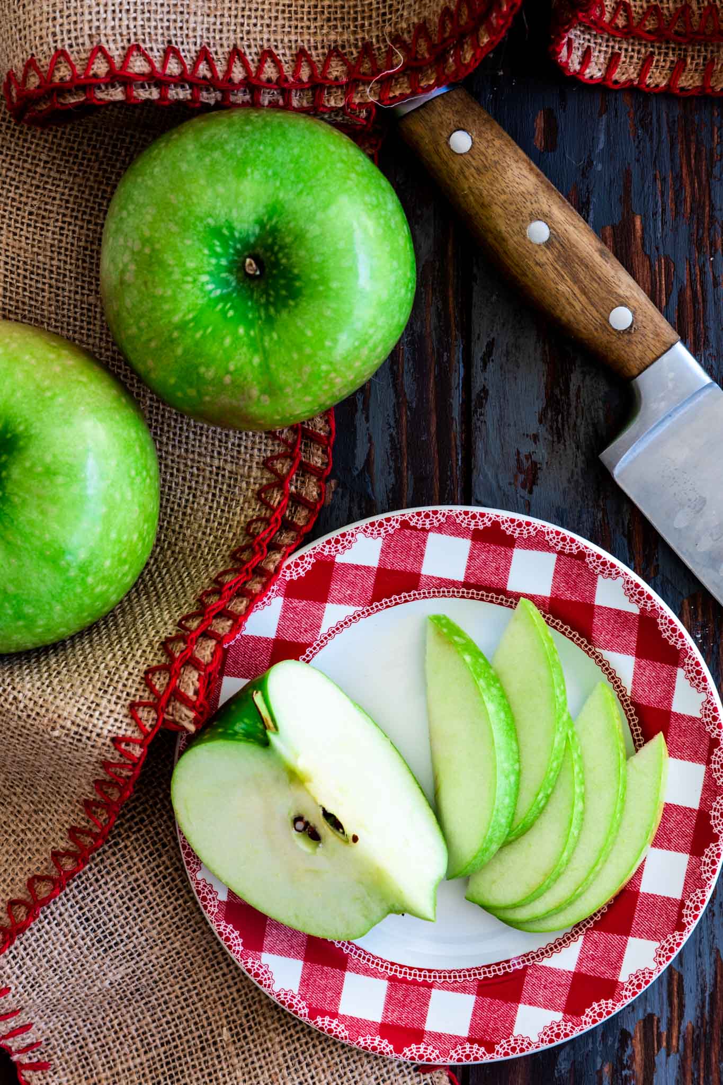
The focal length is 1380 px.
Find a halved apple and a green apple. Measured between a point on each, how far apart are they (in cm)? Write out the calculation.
Halved apple: pixel (308, 808), depth ≈ 37.3 cm
Green apple: pixel (255, 267), depth ≈ 33.1 cm
Offset in the image plane ≈ 13.8 cm
Depth offset = 37.3 − 33.1 = 4.2 cm
Straight-line distance = √(offset in the image plane² + depth offset²) = √(13.8² + 4.2²) = 14.4 cm
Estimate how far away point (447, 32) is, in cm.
35.5
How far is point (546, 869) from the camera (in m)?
0.378
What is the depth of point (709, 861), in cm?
38.7
